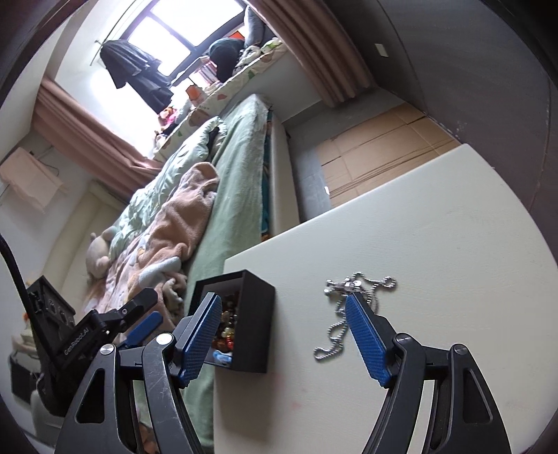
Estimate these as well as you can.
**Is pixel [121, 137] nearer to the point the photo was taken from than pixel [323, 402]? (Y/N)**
N.

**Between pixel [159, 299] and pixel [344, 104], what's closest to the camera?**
Pixel [159, 299].

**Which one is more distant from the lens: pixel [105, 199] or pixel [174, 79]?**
Pixel [105, 199].

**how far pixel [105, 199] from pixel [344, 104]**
Approx. 253 cm.

